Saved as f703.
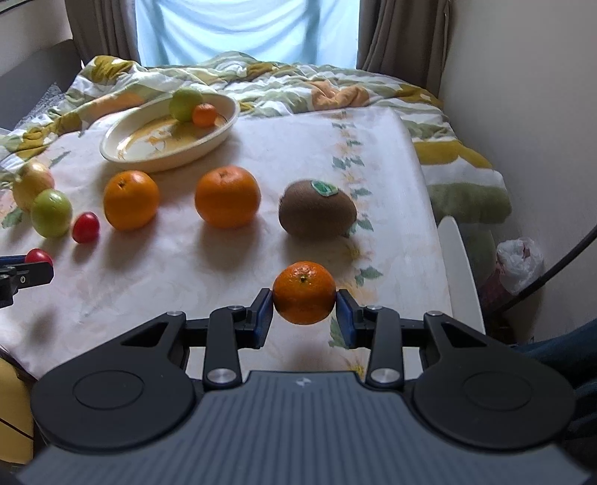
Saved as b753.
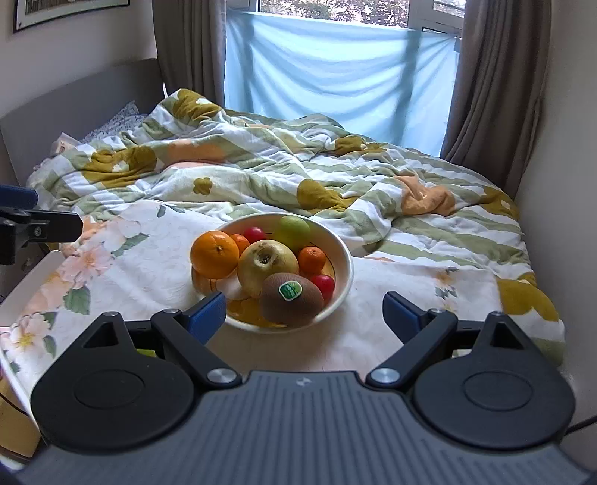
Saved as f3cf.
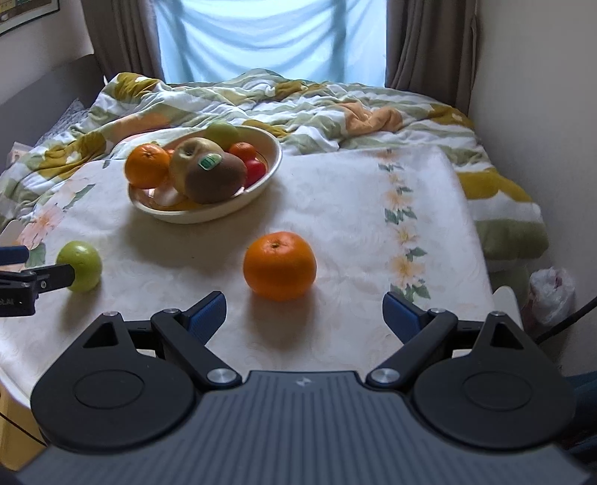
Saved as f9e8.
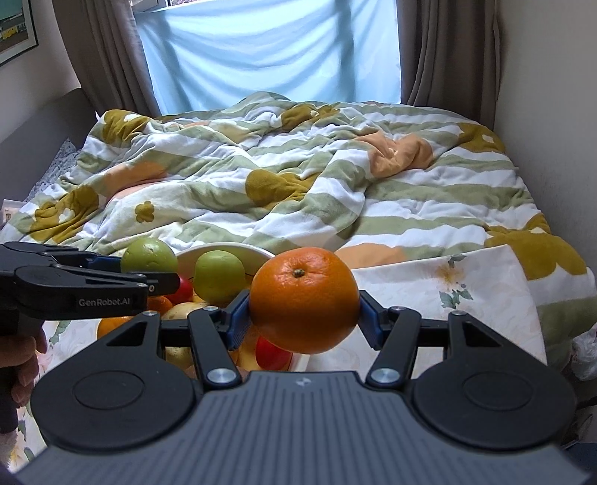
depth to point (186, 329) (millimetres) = 86
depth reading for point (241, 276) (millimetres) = 246
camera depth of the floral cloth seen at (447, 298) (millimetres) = 238
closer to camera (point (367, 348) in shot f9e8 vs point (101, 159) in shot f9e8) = point (367, 348) in shot f9e8
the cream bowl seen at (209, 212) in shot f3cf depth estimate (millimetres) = 257
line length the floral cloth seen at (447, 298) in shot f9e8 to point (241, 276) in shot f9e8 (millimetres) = 198
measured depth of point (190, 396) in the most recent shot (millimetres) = 47
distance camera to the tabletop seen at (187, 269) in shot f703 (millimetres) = 206
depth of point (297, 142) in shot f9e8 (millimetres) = 855
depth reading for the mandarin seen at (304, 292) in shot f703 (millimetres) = 129
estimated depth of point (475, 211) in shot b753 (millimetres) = 803
